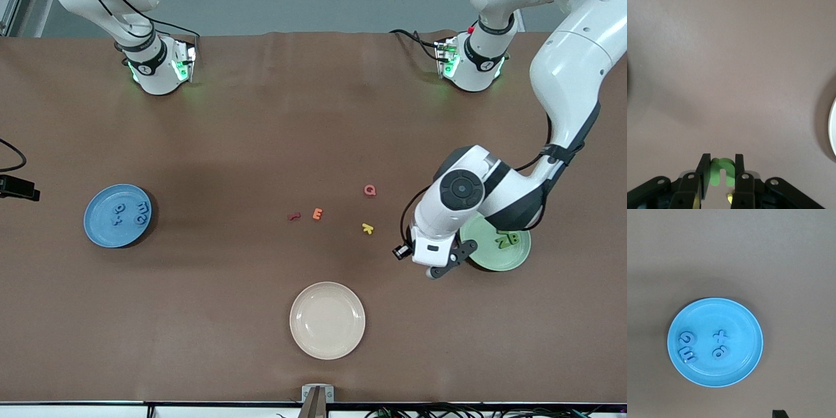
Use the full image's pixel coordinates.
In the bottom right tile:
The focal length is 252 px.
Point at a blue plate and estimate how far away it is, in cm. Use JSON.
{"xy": [714, 341], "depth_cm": 53.9}
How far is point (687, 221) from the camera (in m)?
0.476
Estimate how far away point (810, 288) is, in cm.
51.0
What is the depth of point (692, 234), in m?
0.482
